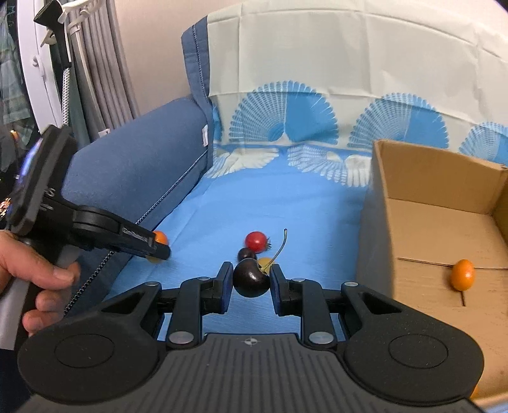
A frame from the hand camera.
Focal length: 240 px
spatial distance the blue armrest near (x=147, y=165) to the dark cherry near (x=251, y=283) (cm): 35.5
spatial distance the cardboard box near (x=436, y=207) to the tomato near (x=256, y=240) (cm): 31.9
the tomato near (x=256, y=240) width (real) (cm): 3.3
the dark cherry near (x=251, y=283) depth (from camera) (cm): 12.8
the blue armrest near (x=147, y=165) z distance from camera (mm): 398
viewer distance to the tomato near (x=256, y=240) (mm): 338
